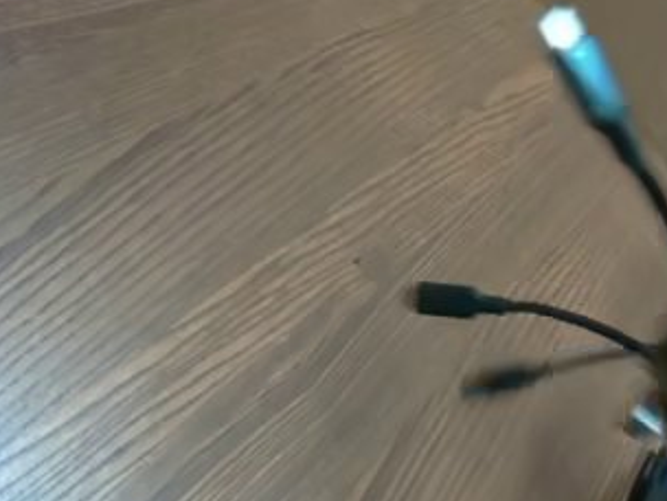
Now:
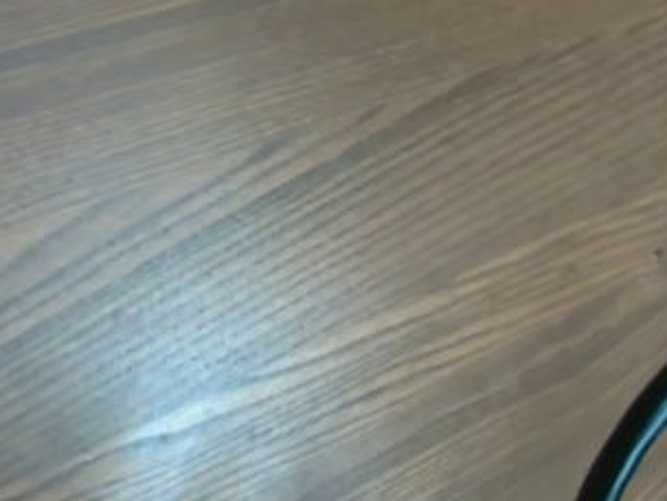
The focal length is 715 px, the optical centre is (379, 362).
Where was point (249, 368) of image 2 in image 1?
out of view
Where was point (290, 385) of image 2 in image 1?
[29, 466]
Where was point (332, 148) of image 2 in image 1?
[16, 225]
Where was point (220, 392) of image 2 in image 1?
out of view
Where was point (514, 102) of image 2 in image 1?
[192, 152]
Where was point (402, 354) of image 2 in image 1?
[140, 407]
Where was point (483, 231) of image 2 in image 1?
[192, 275]
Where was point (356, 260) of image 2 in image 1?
[69, 328]
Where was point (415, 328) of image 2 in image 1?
[147, 379]
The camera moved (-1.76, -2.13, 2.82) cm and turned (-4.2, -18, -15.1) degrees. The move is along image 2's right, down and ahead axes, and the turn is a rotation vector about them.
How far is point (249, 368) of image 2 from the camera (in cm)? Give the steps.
Same point in image 1: out of view, so can't triangulate
Estimated depth ≈ 39.8 cm
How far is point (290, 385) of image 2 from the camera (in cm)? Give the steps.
Same point in image 1: (29, 466)
Lens distortion: small
Corrected for the turn = (29, 466) rotated by (4.2, 18, 15.1) degrees = (270, 348)
Parallax in y = 348 - 385 = -37 px
Pixels from centre = 348 - 362 = -14 px
Depth = (focal length × move down - pixels from centre × move ahead) / parallax = (715 × (-2.13) - (-14) × 2.82) / (-37) = (-1522.95 - (-39.48)) / (-37) = -1483.47 / (-37) = 40.1 cm
